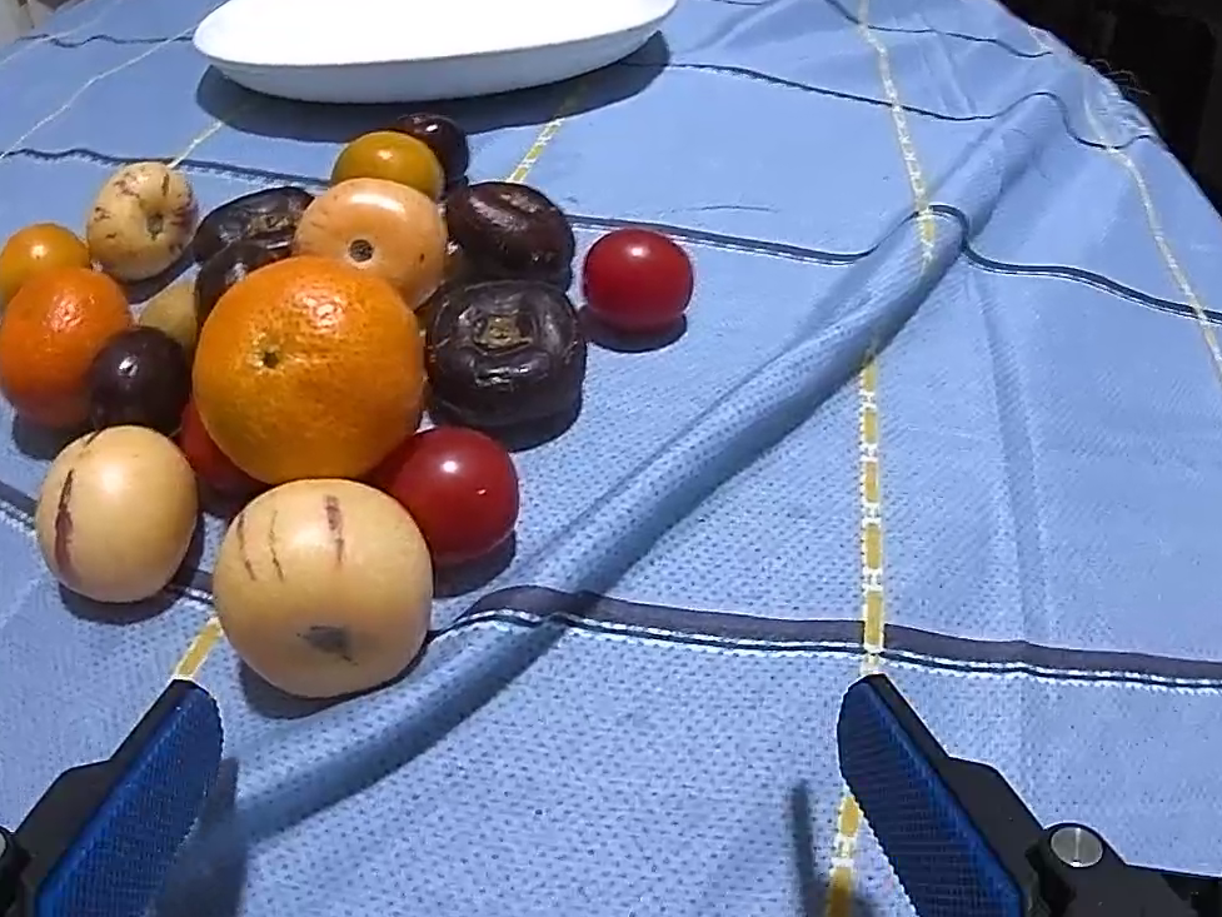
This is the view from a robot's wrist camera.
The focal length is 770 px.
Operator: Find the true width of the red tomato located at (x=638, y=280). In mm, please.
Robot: Approx. 31 millimeters.
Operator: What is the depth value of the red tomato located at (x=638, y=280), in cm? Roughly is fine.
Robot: Approx. 20 centimeters.
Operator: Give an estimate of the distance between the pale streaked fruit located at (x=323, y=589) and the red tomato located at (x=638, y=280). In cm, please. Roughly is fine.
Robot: Approx. 12 centimeters.
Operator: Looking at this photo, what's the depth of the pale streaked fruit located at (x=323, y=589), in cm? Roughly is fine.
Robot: Approx. 12 centimeters.
